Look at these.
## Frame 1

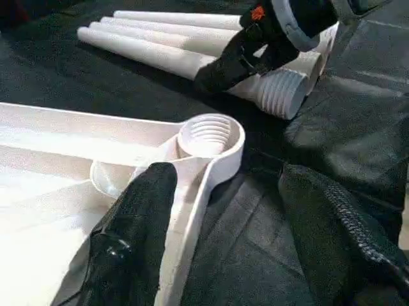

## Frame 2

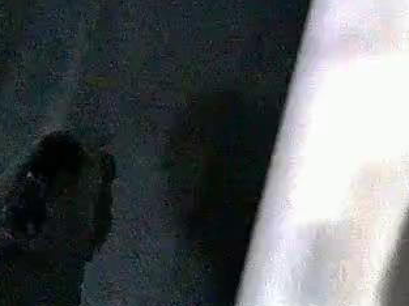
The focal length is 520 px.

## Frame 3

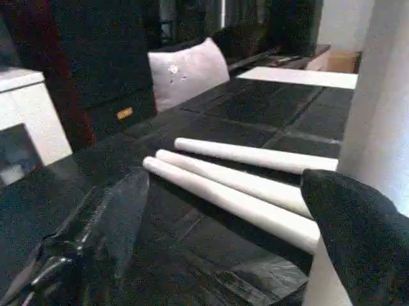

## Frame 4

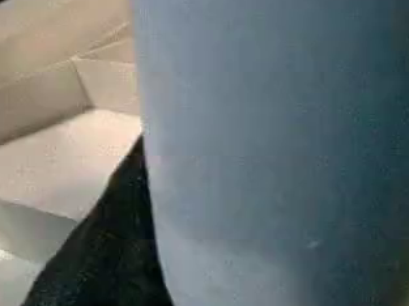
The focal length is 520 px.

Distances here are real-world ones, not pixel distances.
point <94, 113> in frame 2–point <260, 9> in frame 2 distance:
6 cm
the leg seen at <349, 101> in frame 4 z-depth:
5 cm
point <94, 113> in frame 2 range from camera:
16 cm
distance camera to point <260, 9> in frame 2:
17 cm
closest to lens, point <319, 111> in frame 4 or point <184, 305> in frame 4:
point <319, 111> in frame 4
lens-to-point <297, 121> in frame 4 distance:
5 cm
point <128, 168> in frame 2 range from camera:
16 cm
